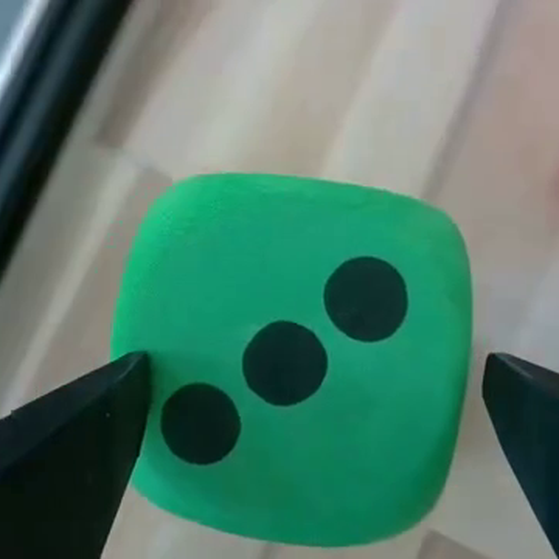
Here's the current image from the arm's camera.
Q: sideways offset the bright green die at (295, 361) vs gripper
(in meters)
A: Left 0.006 metres.
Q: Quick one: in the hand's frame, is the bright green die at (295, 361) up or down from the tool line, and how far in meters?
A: Up 0.004 metres.
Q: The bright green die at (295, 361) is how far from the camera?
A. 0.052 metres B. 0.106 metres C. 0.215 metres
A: B.
